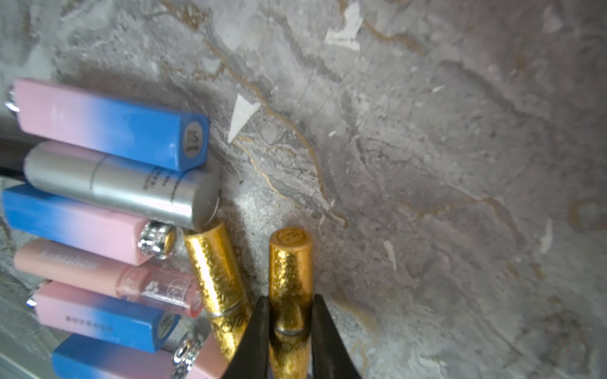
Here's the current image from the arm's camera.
What planar nudge makes the fingers point straight at the gold lipstick at pixel x=209, y=248, in millimeters? Roughly is fine.
left: 35 millimeters and up: 27 millimeters

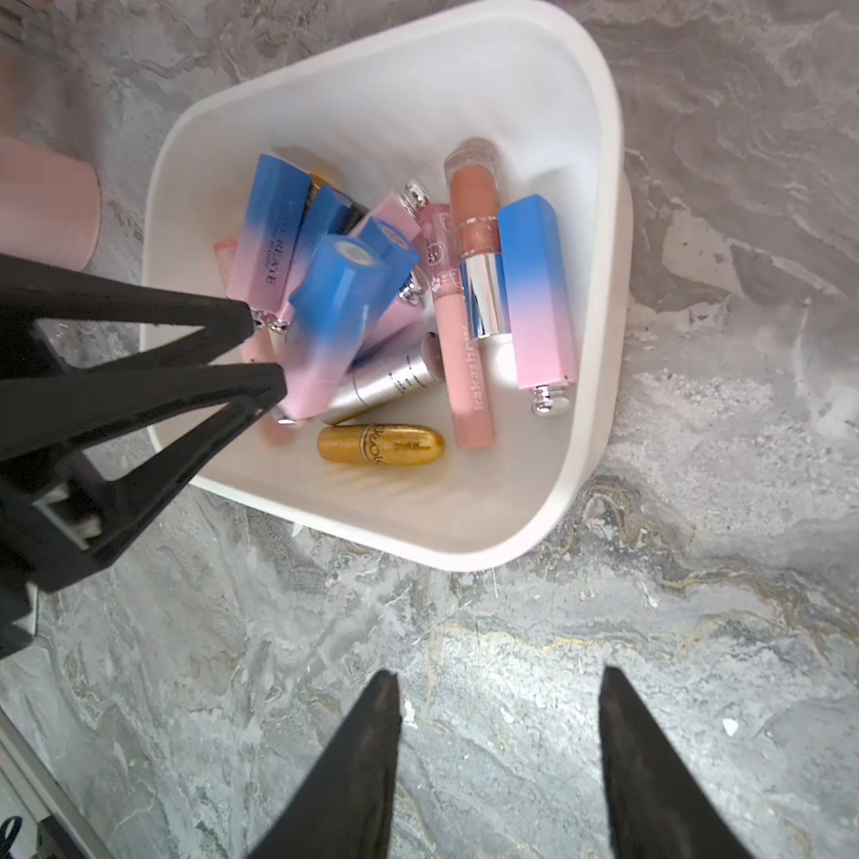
What planar nudge makes the fingers point straight at the white storage box at pixel x=493, y=69, in millimeters? Roughly is fine.
left: 5 millimeters and up: 117 millimeters

